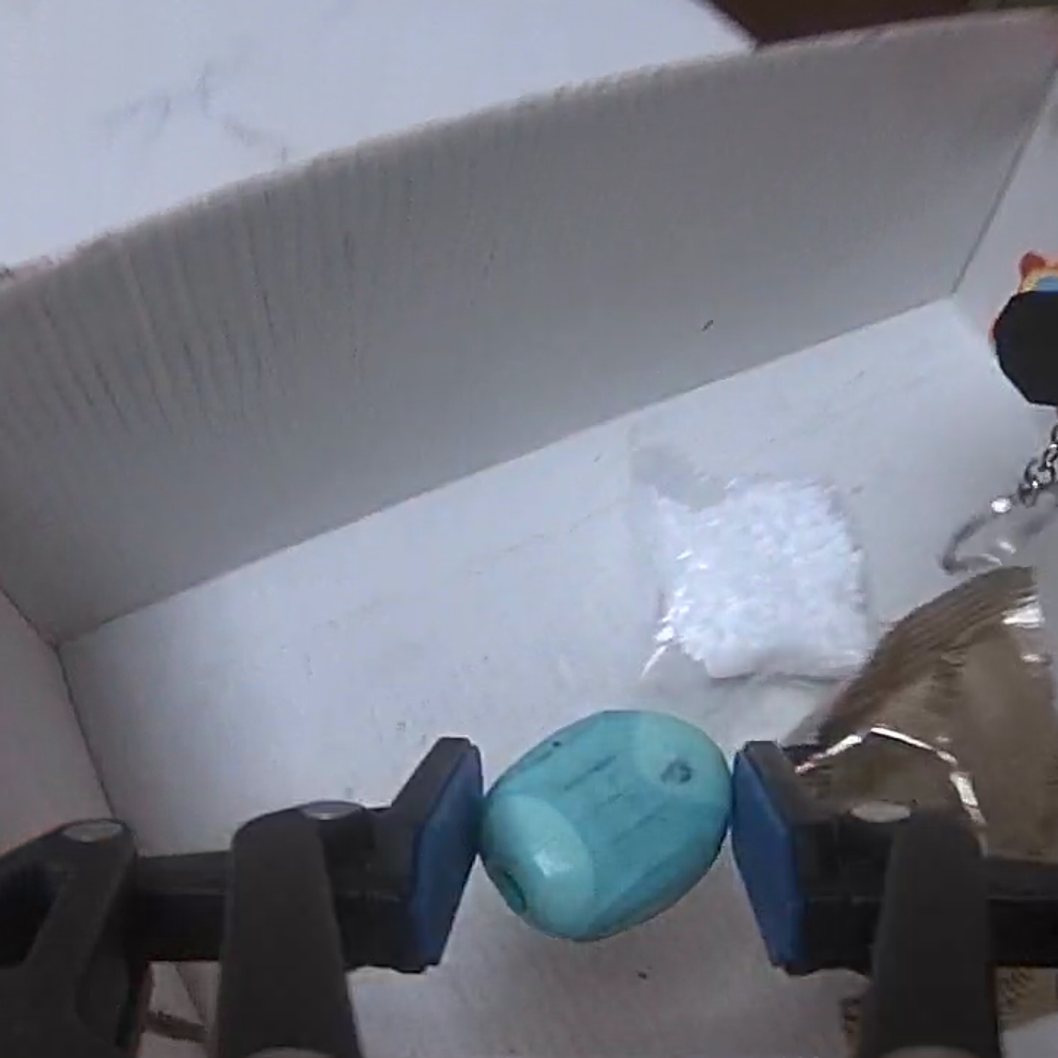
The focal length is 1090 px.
need width of the turquoise bead at (601,829)
Report lengths in cm.
=> ~3.5 cm
Length of the straight line joining the turquoise bead at (601,829) and the white box at (243,499) (cm)?
=> ~13.2 cm
Given the turquoise bead at (601,829) and the white box at (243,499), return the one farther from the camera.
=> the white box
